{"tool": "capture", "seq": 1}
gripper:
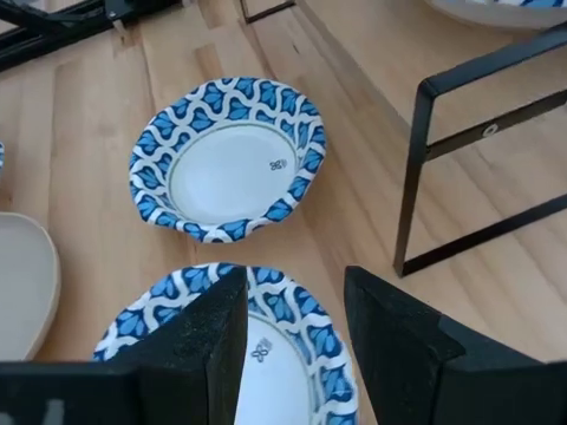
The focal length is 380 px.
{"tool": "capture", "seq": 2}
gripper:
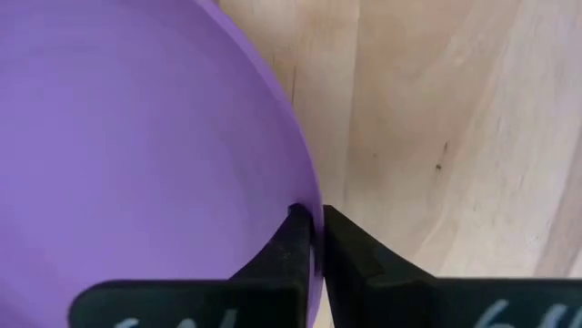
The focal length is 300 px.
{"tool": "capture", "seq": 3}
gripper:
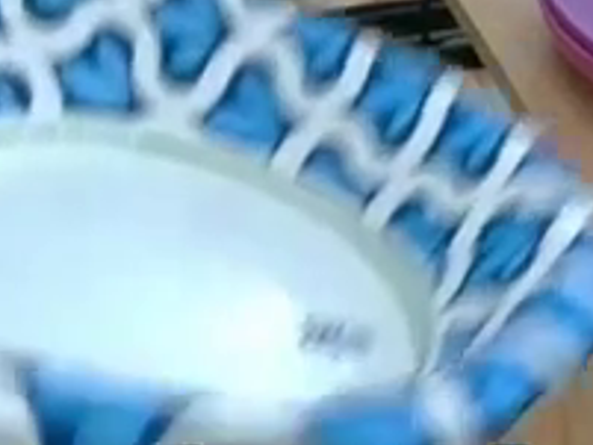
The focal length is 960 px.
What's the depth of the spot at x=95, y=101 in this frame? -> 9.1 inches.
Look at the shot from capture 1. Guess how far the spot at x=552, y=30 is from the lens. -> 6.4 inches.
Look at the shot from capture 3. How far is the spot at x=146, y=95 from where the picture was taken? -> 9.2 inches.
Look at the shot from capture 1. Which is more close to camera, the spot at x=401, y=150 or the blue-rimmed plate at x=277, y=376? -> The blue-rimmed plate at x=277, y=376.
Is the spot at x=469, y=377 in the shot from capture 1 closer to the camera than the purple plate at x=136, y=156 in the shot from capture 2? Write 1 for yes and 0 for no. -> 1
